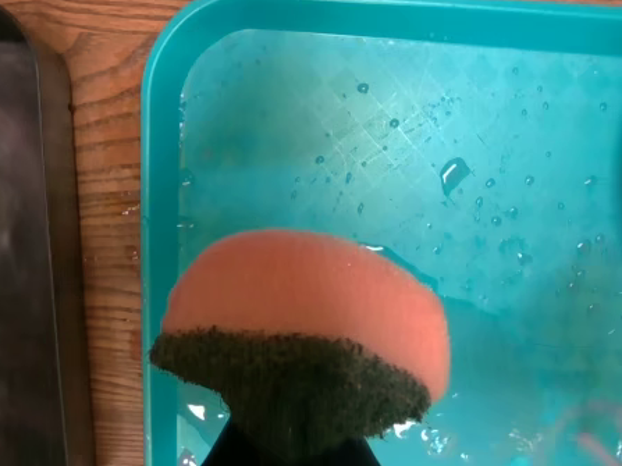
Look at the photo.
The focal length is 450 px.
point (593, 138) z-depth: 0.220 m
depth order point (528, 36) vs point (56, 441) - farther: point (56, 441)
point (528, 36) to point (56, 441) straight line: 0.312 m
